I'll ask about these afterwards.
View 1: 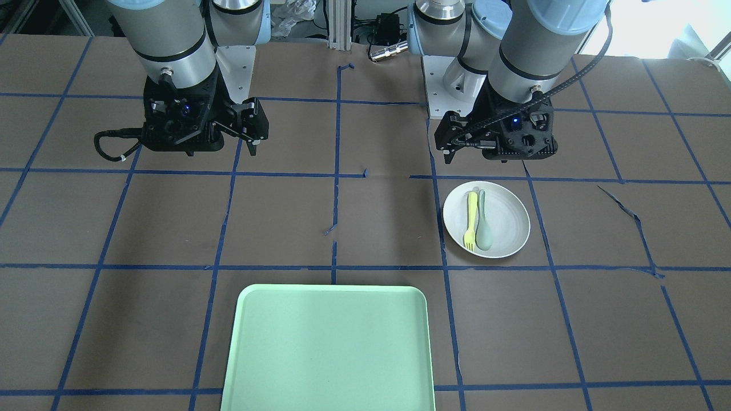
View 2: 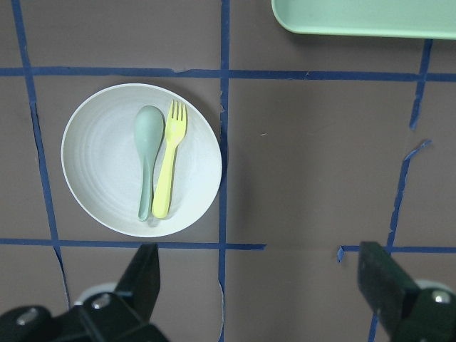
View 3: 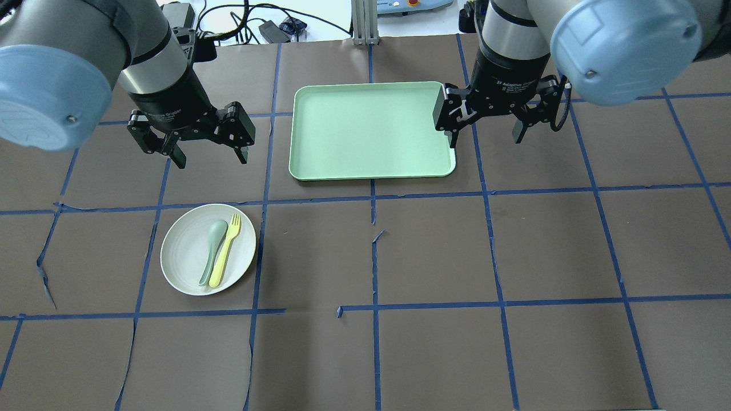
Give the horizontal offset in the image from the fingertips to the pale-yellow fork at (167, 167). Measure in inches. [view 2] left 4.0
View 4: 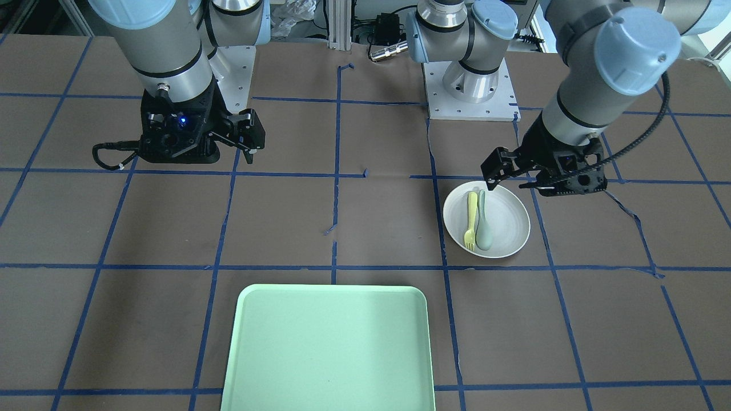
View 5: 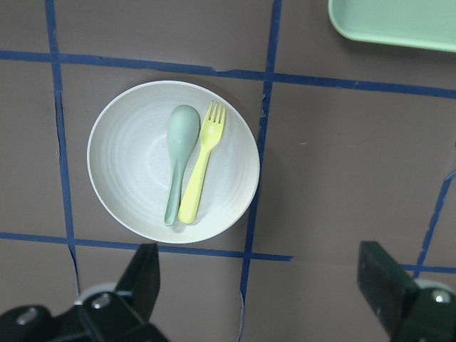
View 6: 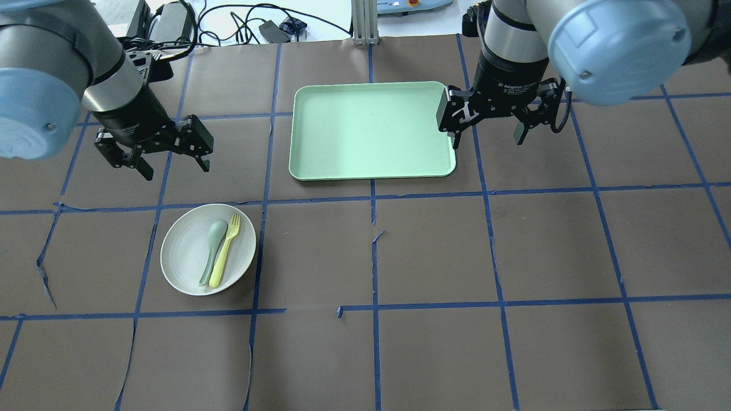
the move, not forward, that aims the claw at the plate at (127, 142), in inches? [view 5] left 5.6, up 0.8
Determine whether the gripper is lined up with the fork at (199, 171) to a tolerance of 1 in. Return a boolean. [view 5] false
